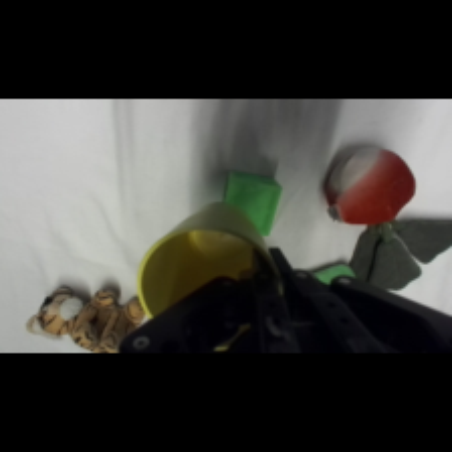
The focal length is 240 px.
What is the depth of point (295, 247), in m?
0.329
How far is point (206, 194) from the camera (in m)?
0.306
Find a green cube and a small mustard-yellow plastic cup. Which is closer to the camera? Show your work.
Green cube: at (257, 196), depth ≈ 25.6 cm
Small mustard-yellow plastic cup: at (218, 241), depth ≈ 20.5 cm
Depths: 20.5 < 25.6
Answer: small mustard-yellow plastic cup
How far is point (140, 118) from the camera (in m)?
0.276
